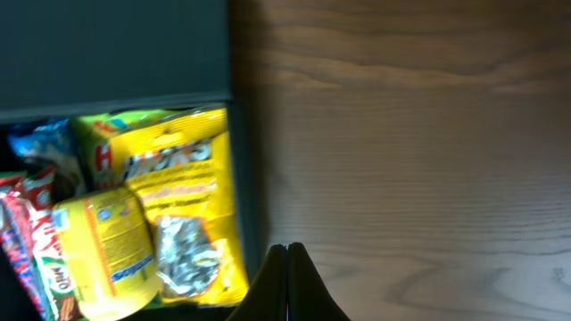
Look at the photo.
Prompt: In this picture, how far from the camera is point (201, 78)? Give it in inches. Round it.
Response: 7

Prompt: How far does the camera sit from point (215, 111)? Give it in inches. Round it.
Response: 8

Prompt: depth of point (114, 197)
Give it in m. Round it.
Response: 0.21

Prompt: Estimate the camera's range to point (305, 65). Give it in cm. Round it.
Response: 26

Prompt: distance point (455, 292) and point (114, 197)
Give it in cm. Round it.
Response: 34

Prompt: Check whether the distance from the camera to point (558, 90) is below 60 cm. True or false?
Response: True.

